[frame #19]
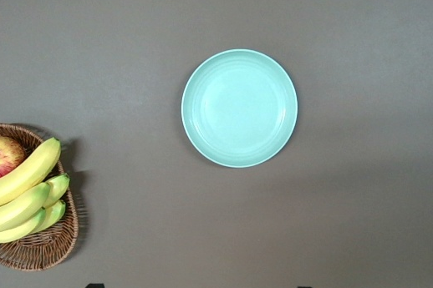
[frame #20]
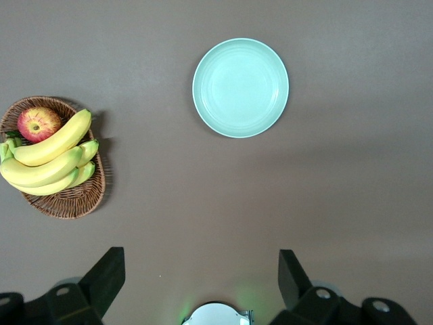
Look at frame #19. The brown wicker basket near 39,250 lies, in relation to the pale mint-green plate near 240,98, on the left side of it in the image.
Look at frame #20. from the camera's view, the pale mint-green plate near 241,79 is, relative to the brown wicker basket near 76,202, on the right.
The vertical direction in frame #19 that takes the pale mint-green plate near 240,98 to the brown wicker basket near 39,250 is down.
